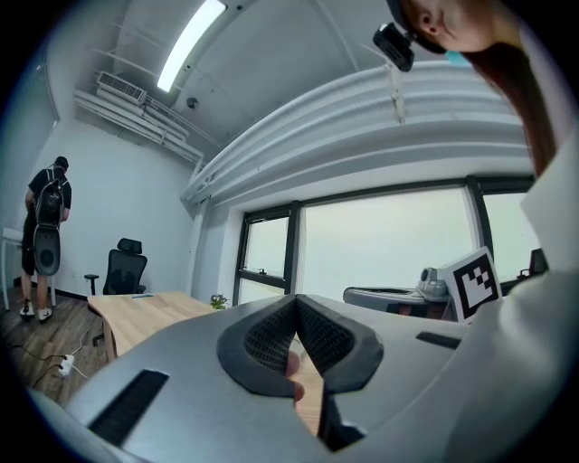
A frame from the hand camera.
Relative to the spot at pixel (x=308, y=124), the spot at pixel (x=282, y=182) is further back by 1.7 ft.
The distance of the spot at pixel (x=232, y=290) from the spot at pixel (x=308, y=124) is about 6.7 ft.
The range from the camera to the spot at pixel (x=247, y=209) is 6.1 ft.
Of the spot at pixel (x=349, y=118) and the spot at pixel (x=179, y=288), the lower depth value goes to the spot at pixel (x=349, y=118).
